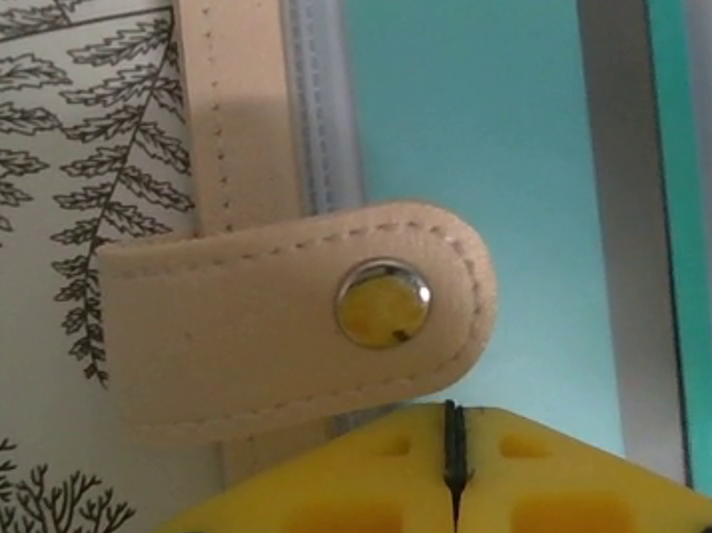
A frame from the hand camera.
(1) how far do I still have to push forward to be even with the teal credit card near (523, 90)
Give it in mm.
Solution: Close to 33 millimeters.
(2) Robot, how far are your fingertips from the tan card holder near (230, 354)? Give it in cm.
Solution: Close to 3.1 centimeters.
